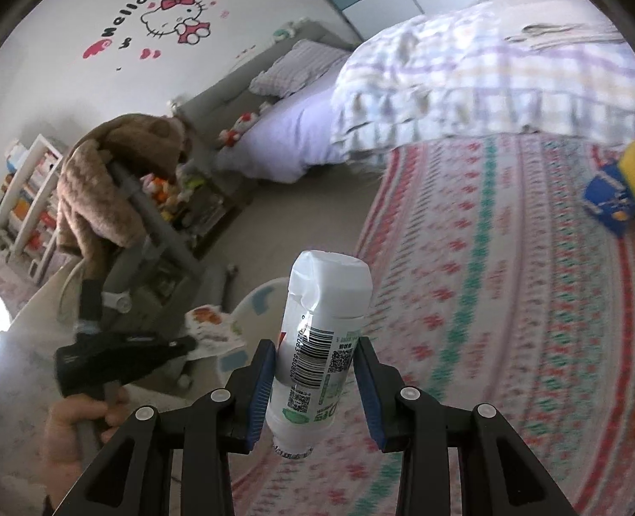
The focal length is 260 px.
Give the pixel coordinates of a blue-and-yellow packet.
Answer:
[615,193]

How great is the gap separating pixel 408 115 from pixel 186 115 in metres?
1.560

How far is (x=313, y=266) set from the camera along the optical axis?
4.02 inches

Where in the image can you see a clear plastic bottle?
[322,333]

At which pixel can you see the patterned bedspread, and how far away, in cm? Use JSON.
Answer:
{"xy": [504, 299], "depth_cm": 17.3}

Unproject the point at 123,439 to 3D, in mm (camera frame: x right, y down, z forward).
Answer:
(-57, 51, 46)

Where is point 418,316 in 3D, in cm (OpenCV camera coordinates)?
(8.9, 5.1, 21.4)

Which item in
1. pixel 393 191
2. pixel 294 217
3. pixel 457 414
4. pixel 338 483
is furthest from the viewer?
pixel 294 217

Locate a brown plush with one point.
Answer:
(96,193)

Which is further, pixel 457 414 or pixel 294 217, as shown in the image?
pixel 294 217

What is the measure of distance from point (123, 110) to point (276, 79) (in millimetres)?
1082

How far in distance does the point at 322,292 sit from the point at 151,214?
1.069 meters

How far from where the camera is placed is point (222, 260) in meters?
1.373

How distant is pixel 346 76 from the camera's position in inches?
15.94

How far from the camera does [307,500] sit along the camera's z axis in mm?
151

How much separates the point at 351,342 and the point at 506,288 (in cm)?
16.3

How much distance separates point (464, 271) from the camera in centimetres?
21.3

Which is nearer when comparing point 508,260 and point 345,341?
point 345,341

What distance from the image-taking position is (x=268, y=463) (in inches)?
7.59

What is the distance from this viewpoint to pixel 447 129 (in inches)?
11.92

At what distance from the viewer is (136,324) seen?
1.401 metres

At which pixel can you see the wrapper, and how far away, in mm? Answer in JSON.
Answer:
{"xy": [212, 329], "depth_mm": 310}
